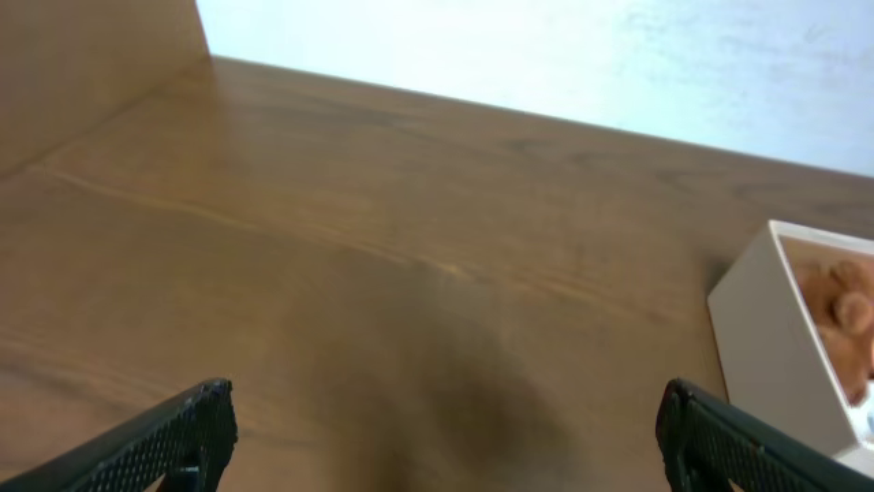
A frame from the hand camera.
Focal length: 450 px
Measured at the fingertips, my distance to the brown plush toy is 14 inches.
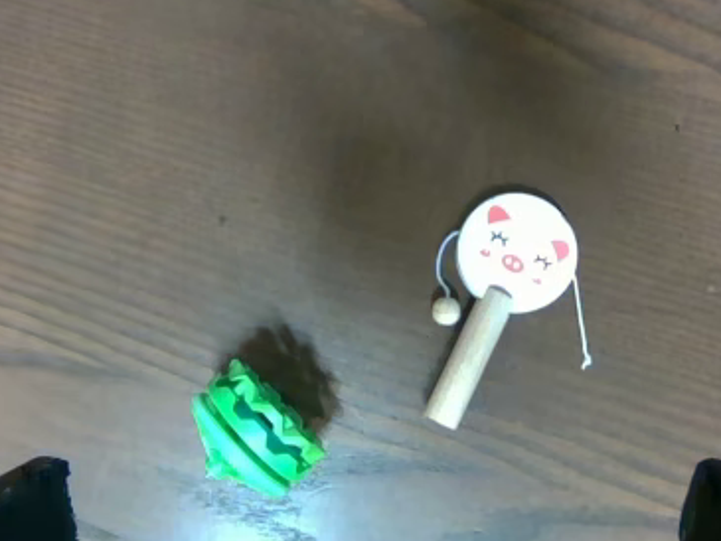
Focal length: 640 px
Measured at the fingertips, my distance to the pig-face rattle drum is 7 inches.
